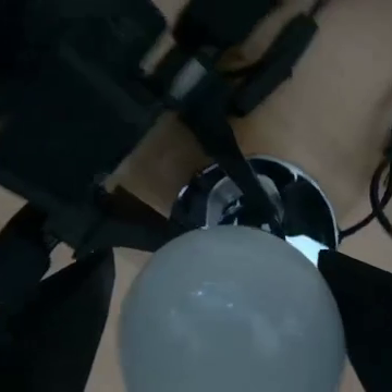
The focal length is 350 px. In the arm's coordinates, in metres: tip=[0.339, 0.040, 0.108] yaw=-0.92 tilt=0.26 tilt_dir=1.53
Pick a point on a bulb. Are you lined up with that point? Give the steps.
Bulb: pixel (230, 320)
Going straight down, the gripper lands at: (217, 257)
Gap right in the image ~ 0.006 m
Gap up in the image ~ -0.006 m
Image right, in the arm's axes = (cos(yaw), sin(yaw)) = (cos(-0.92), sin(-0.92)) = (0.606, -0.796)
Image up, in the arm's axes = (-sin(yaw), cos(yaw)) = (0.796, 0.606)
Move = gap right * image right + gap up * image up = 0.006 * (0.606, -0.796) + (-0.006) * (0.796, 0.606) = (-0.001, -0.008) m
New position = tip + move = (0.339, 0.040) + (-0.001, -0.008) = (0.338, 0.032) m
Length of the move = sqrt((-0.001)**2 + (-0.008)**2) = 0.008 m
Lined up (within 0.02 m)? 0.008 < 0.02, so yes
